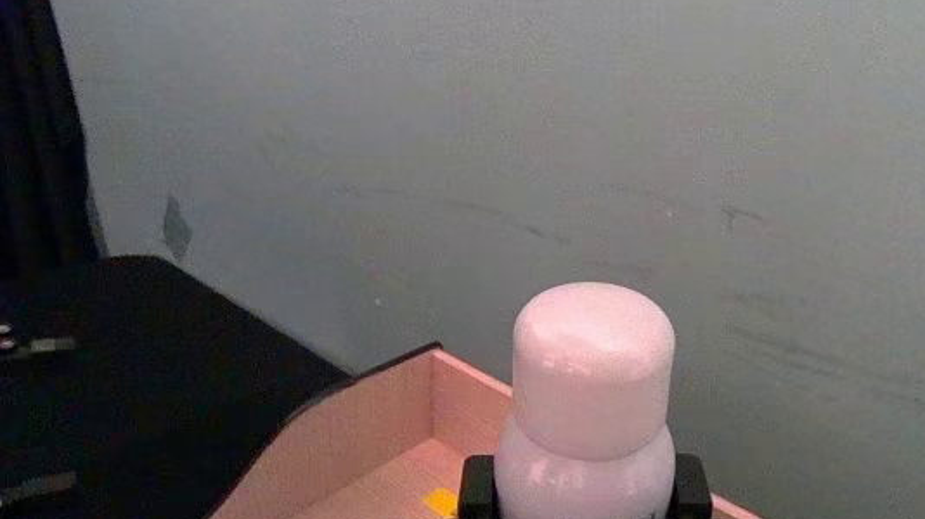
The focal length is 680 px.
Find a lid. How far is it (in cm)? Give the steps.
Location: (591, 343)
Edges: (587, 459), (598, 283)
Apparent size = √((598 − 587)² + (459 − 283)²) = 176 px
Physical size ≈ 3.7 cm
Depth = focal length × physical size ÷ apparent size = 680 × 3.7 ÷ 176 = 14.3 cm
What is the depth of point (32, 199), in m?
0.80
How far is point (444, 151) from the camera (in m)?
0.44
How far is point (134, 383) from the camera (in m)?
0.54
